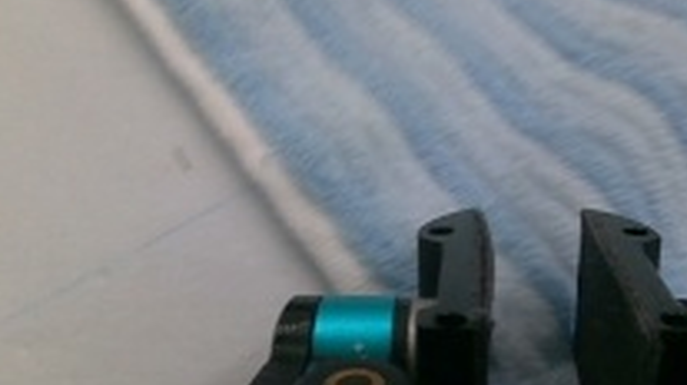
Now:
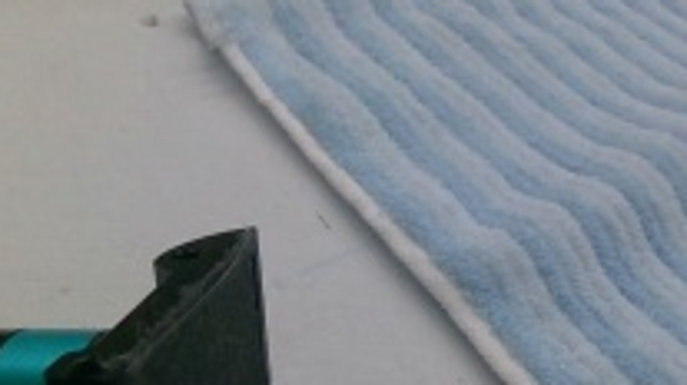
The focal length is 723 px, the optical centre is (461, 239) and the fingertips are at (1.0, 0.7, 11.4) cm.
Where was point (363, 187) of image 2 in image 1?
[245, 113]
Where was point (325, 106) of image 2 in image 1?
out of view
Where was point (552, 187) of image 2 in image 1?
[533, 87]
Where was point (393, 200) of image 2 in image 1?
[286, 134]
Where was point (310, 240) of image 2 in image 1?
[159, 193]
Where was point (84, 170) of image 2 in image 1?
out of view
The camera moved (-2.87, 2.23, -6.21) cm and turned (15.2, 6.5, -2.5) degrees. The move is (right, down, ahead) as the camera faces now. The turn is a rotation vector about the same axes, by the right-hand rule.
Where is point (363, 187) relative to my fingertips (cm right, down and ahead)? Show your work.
Match in image 1: (245, 113)
Lens distortion: small
Without the rotation = (245, 113) rotated by (-15.2, -6.5, 2.5) degrees = (157, 294)
Shift in x = 157 - 363 = -206 px
Pixels from centre = 157 - 461 = -304 px
Depth = (focal length × move right - pixels from centre × move ahead) / shift = (723 × (-2.87) - (-304) × (-6.21)) / (-206) = (-2075.01 - 1887.84) / (-206) = -3962.85 / (-206) = 19.2 cm
Right of the camera = (x - centre x) × depth / focal length = (363 - 461) × 19.2 / 723 = -2.6 cm
Down from the camera = (y - centre y) × depth / focal length = (187 - 239) × 19.2 / 723 = -1.4 cm
Offset = (right, down, depth) - fingertips = (-2.6, -1.4, 19.2) - (1.0, 0.7, 11.4) = (-3.6, -2.1, 7.8) cm
Is that point where the fingertips would close? no
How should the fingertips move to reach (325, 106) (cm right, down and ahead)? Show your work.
Match in image 1: out of view, so can't triangulate
Depth by eye ≈ 21.4 cm
Right of the camera = (x - centre x) × depth / focal length = (325 - 461) × 21.4 / 723 = -4.0 cm
Down from the camera = (y - centre y) × depth / focal length = (106 - 239) × 21.4 / 723 = -3.9 cm
Offset = (right, down, depth) - fingertips = (-4.0, -3.9, 21.4) - (1.0, 0.7, 11.4) = (-5.0, -4.6, 10.0) cm
Is that point where the fingertips would close? no
